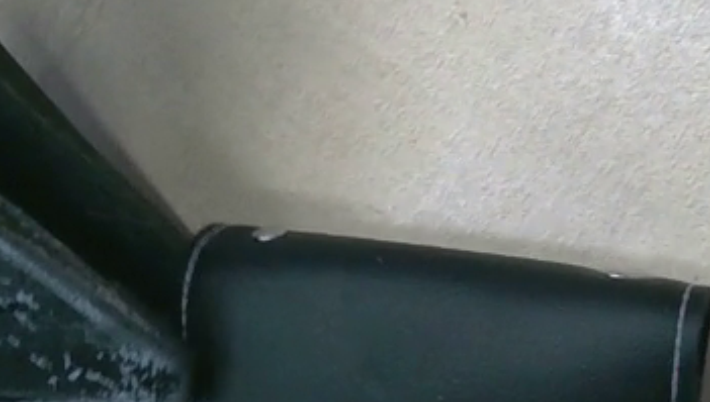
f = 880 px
In terms of distance from the camera, does point x=217, y=3 exceed point x=399, y=328? Yes.
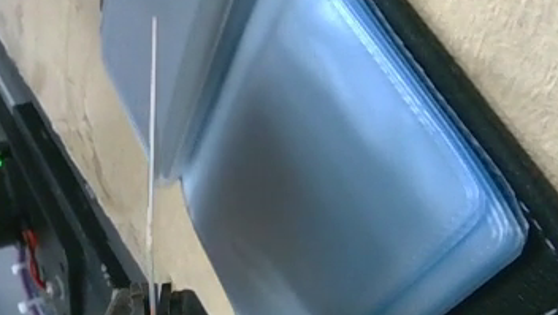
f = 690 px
In terms of distance from the camera, does point x=368, y=254 exceed point x=523, y=242? Yes.
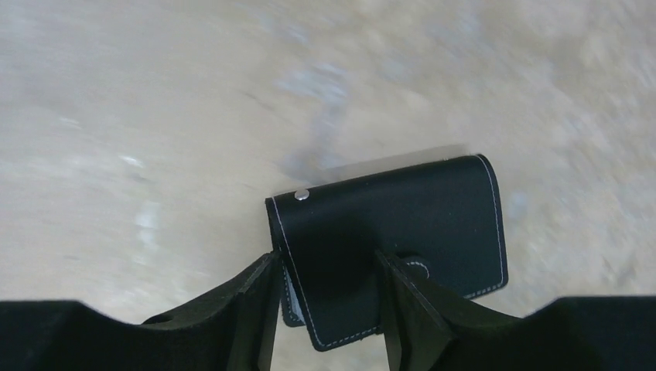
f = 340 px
In terms of distance from the camera, does point x=599, y=268 exceed point x=421, y=217? Yes.
